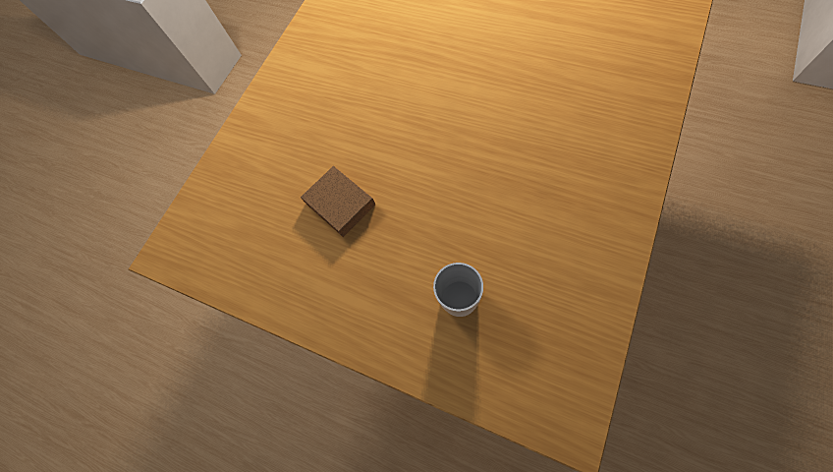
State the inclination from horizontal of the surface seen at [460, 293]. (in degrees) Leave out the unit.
0
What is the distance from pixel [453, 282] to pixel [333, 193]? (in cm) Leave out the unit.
25
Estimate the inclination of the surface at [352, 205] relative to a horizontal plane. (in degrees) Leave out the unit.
0
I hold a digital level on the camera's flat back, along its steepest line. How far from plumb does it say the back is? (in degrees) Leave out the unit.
67
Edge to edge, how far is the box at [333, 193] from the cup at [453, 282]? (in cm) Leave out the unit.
18
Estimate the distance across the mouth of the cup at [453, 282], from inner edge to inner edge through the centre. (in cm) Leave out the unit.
6
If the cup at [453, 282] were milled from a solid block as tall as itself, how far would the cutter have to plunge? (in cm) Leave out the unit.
7
